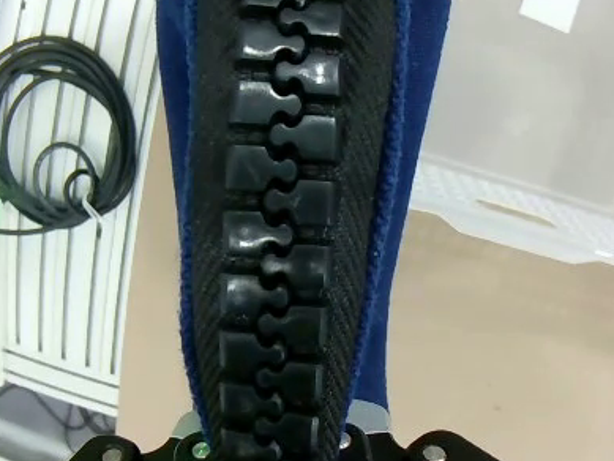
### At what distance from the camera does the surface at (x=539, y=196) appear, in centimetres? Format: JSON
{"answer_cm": 35.4}

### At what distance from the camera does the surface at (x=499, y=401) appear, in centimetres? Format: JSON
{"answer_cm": 40.0}

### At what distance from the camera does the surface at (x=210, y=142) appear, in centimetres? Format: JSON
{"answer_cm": 6.6}

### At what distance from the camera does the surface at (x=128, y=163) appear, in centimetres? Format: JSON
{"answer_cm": 41.5}

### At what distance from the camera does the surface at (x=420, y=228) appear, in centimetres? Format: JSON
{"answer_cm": 38.8}

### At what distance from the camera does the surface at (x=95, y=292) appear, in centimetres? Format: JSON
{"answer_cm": 46.3}

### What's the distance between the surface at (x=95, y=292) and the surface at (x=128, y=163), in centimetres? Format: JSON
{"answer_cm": 12.2}

